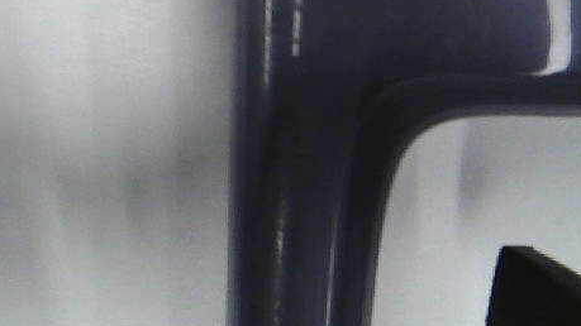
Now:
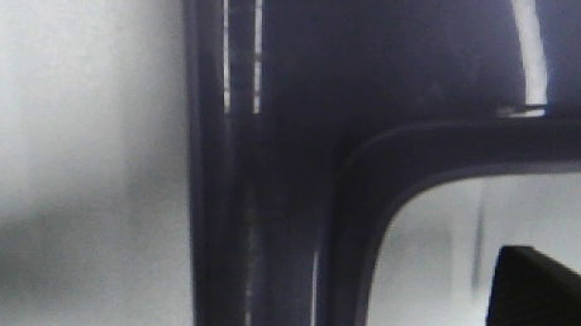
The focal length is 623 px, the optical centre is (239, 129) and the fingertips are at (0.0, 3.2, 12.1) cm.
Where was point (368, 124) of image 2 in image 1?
[390, 74]
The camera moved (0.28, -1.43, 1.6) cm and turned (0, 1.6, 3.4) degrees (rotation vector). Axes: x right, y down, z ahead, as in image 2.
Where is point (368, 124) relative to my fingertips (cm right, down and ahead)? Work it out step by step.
Same point in image 1: (390, 74)
Lens distortion: small
With the camera's turn undone = (390, 74) rotated by (0, -1.6, -3.4) degrees = (368, 66)
Shift in y = 66 − 124 = -58 px
Pixels from centre = 66 − 129 = -63 px
Depth = (focal length × move down − pixels from centre × move ahead) ÷ shift = (623 × (-1.43) − (-63) × 1.6) ÷ (-58) = (-890.89 − (-100.8)) ÷ (-58) = -790.09 ÷ (-58) = 13.6 cm
Right of the camera = (x − centre x) × depth ÷ focal length = (368 − 239) × 13.6 ÷ 623 = 2.8 cm
Down from the camera = (y − centre y) × depth ÷ focal length = (124 − 129) × 13.6 ÷ 623 = -0.1 cm
From the fingertips = (right, down, depth) − fingertips = (2.8, -0.1, 13.6) − (0.0, 3.2, 12.1) = (2.8, -3.3, 1.5) cm
Between the fingers? no
